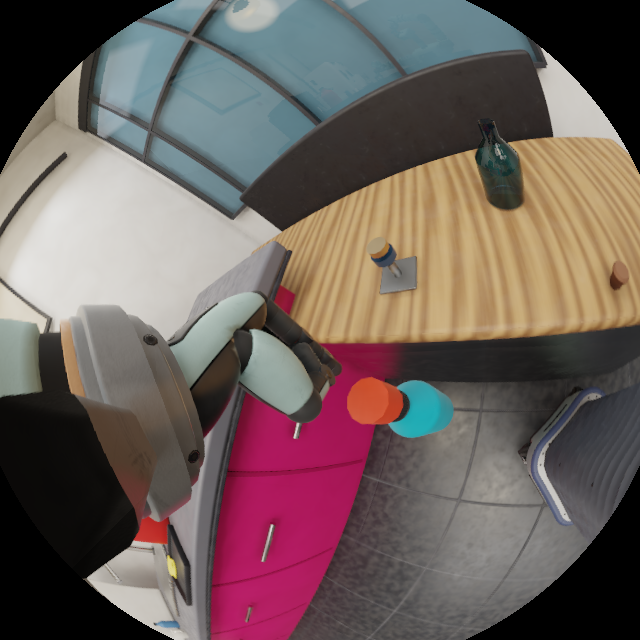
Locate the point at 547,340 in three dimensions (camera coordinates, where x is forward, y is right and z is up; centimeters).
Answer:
(26.5, 49.2, -4.4)

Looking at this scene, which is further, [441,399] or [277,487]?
[277,487]

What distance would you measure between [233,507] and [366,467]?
770 mm

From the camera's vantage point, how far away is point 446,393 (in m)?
0.867

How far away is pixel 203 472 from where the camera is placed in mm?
362

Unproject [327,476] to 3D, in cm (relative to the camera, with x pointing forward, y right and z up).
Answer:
(75.0, 3.3, -68.4)

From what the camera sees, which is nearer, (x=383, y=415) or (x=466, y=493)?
(x=383, y=415)

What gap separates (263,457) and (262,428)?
0.106 metres

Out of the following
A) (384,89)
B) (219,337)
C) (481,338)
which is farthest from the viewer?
(384,89)

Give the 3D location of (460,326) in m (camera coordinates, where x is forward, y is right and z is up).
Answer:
(0.313, 0.245, -0.011)

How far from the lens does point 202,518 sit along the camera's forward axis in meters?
0.315

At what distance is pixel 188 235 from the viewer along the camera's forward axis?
1.405m

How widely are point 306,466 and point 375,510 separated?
589mm

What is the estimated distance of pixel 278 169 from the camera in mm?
754

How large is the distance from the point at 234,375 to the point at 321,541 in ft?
4.261

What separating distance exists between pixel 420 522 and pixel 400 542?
0.564 feet

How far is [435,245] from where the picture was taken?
0.409 meters

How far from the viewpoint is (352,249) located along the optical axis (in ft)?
1.983

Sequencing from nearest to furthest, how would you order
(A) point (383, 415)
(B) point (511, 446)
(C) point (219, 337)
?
(C) point (219, 337) < (A) point (383, 415) < (B) point (511, 446)

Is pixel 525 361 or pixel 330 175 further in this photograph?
pixel 330 175

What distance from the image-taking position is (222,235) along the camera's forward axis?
1.632m

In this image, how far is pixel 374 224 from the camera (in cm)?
58.4

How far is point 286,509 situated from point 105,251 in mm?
1899
